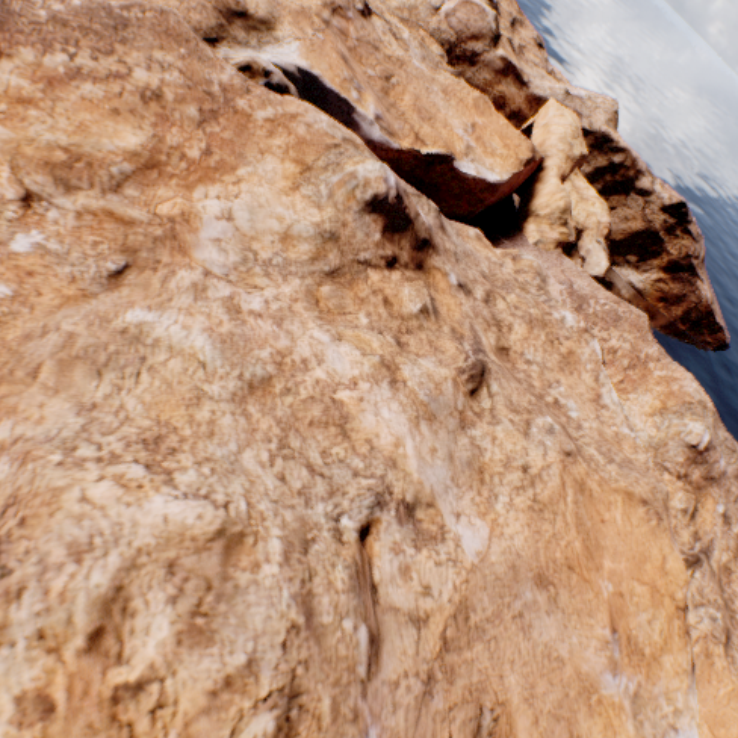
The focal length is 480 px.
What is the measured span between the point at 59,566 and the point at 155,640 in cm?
219

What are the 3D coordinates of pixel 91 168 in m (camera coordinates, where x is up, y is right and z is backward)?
(6.60, -8.95, -16.27)

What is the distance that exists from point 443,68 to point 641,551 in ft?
141

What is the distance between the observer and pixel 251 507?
39.1ft

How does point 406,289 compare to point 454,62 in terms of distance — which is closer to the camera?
point 406,289

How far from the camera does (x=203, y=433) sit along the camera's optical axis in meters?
13.0

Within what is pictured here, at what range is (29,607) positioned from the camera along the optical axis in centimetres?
911

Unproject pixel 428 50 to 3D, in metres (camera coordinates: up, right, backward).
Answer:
(28.92, 5.51, -41.44)

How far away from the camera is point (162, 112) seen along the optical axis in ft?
60.0

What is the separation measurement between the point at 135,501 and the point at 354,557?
210 inches

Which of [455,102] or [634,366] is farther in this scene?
[455,102]

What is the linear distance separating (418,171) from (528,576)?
25.5m

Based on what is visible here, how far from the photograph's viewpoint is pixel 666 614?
17324mm

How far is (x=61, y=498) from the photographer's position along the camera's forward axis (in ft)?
34.2

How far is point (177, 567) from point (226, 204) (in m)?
12.9

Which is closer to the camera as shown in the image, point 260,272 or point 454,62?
point 260,272

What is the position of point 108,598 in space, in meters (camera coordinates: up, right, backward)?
(-4.09, -4.65, -9.62)

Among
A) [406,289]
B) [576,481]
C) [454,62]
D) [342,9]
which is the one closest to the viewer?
[576,481]

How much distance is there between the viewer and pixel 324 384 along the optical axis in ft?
52.5

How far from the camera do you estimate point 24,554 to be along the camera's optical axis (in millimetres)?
9631

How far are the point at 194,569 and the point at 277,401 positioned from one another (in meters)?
5.49

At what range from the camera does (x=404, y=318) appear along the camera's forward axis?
20224mm

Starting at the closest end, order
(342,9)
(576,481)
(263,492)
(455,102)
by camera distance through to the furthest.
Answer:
(263,492), (576,481), (342,9), (455,102)
